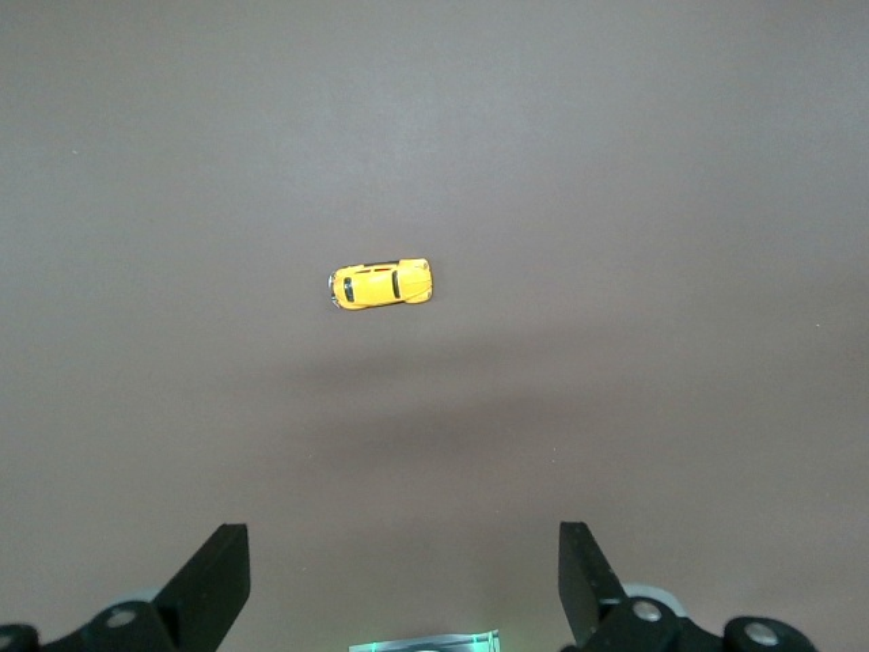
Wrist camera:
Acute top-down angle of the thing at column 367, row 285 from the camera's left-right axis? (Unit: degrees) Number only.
4
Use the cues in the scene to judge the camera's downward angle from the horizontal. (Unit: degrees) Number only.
78
